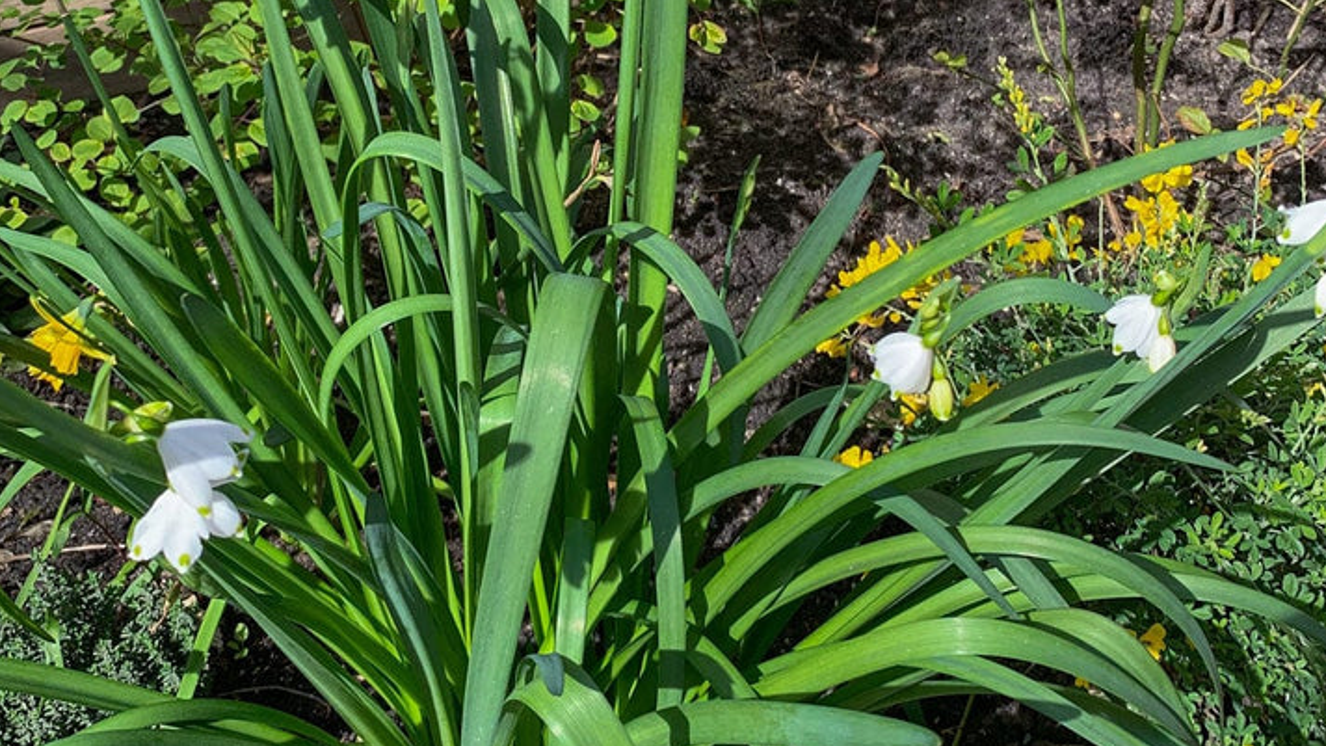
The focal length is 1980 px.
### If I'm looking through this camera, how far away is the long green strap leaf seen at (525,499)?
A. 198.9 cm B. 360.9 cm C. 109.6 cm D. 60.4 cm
D

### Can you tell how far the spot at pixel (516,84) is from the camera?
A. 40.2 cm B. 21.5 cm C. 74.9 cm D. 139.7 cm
C

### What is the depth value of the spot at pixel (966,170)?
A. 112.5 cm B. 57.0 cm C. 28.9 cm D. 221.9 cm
A

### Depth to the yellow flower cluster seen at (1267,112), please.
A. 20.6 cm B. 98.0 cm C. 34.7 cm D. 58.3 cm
B

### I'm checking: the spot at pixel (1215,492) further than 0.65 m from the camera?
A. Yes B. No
A

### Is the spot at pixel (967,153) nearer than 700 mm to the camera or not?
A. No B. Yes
A

